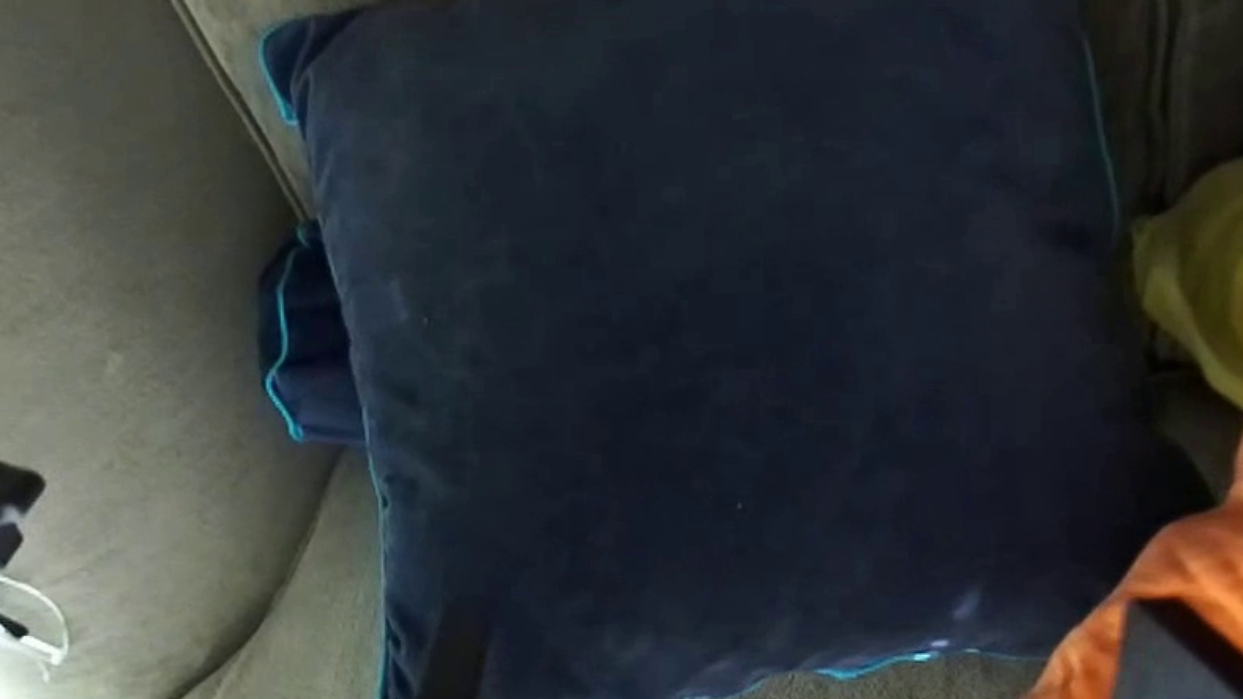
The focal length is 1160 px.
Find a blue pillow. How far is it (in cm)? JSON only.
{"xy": [709, 164], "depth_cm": 50.5}
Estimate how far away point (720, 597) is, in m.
0.513
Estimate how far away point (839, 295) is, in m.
0.488
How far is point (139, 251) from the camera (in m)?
0.722
